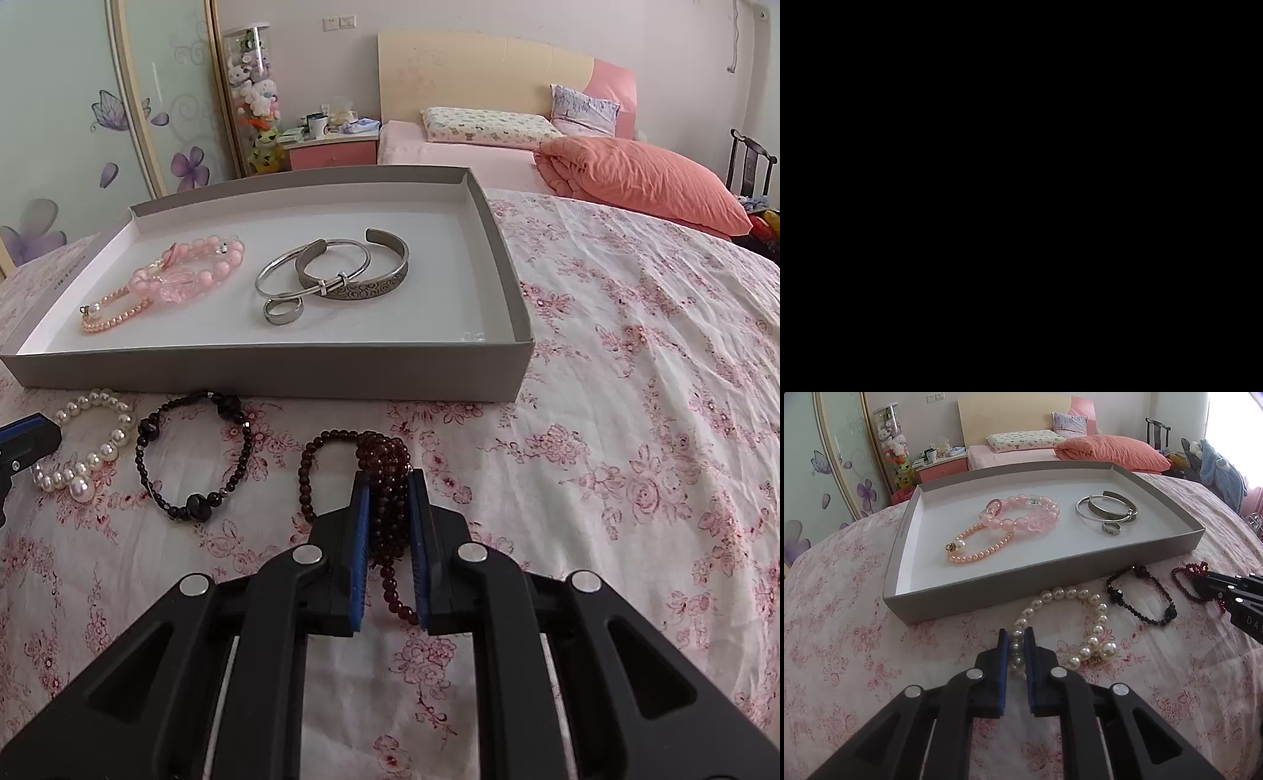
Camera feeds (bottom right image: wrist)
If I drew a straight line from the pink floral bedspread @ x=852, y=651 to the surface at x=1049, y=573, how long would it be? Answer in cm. 17.0
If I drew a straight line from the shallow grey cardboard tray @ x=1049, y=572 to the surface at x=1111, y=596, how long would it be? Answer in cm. 5.3
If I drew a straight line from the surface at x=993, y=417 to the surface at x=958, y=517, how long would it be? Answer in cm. 192.0
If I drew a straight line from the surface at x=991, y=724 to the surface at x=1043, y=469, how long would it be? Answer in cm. 31.0
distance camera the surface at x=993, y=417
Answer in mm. 1388
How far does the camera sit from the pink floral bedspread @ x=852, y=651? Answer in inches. 4.5
